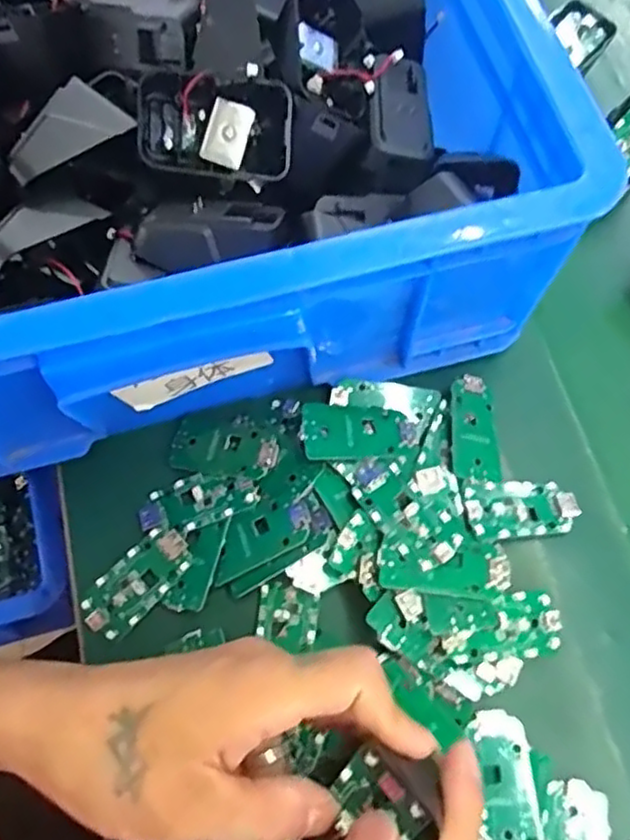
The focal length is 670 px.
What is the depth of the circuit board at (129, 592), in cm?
35.6
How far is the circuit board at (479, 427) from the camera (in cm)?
37.9
